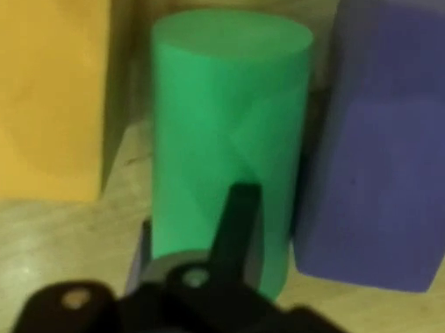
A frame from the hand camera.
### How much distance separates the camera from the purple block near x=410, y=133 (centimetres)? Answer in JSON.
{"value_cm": 13.7}

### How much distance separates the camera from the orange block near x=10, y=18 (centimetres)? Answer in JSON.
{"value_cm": 13.3}

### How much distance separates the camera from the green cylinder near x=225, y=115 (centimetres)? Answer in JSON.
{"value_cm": 14.2}

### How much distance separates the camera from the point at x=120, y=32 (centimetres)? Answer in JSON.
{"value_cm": 15.0}

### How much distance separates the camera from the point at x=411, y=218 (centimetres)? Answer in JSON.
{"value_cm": 14.8}

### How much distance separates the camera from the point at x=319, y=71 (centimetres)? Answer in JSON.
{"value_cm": 17.4}

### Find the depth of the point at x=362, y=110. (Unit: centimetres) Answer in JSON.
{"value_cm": 13.7}

